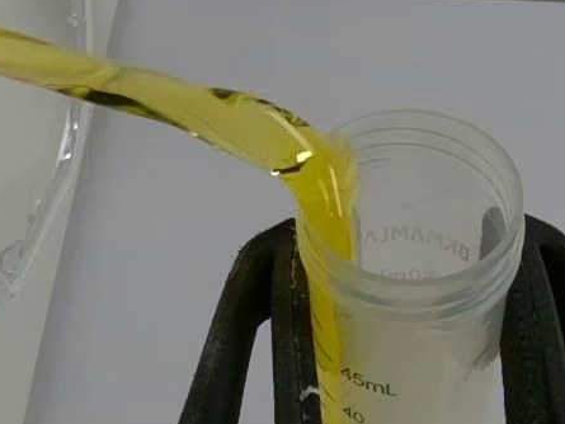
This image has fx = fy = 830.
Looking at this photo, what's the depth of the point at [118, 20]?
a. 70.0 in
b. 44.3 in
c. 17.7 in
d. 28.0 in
c
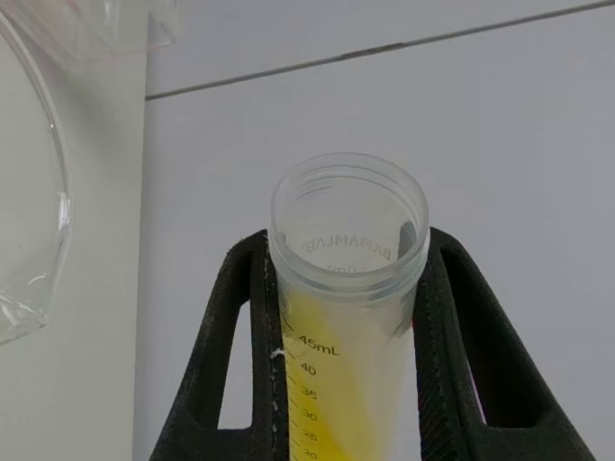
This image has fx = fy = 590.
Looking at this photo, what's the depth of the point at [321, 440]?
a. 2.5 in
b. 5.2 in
b
